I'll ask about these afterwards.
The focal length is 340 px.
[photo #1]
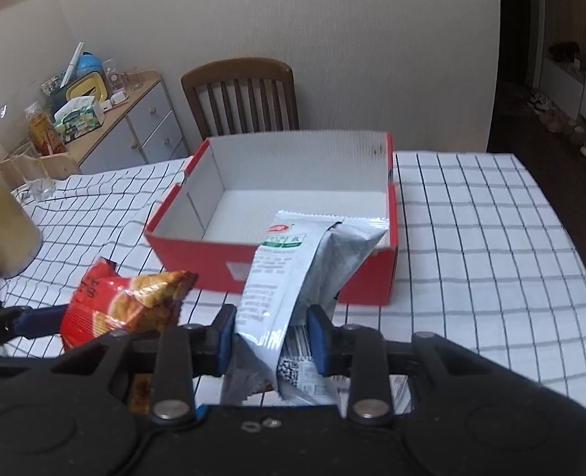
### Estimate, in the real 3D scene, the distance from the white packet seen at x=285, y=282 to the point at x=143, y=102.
114.7 cm

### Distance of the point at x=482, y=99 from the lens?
109.0 cm

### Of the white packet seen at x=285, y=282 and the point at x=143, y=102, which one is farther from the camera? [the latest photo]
The point at x=143, y=102

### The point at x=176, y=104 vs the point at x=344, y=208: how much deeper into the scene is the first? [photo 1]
73.1 cm

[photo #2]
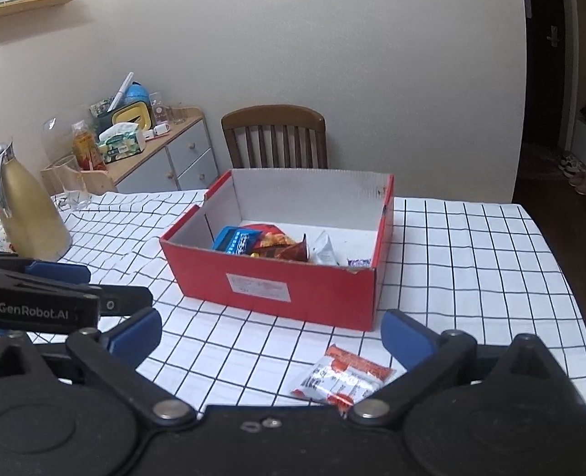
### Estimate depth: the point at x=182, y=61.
118.8 cm

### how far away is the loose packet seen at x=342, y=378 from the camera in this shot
31.9 cm

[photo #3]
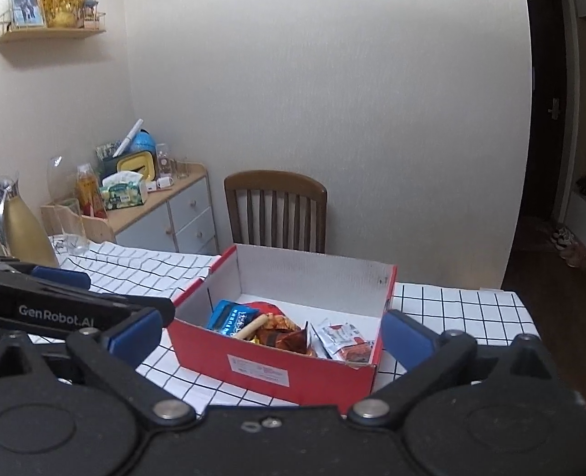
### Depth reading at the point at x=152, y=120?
132.9 cm

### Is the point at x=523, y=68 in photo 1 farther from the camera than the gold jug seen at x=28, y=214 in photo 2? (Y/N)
Y

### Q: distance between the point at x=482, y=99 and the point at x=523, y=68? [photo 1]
198.1 cm

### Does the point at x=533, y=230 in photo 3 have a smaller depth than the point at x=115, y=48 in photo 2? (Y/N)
N

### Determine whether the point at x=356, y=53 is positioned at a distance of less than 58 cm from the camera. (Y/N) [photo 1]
N

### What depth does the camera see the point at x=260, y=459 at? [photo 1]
4.6 cm

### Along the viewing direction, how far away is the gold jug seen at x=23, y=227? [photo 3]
52.3 cm

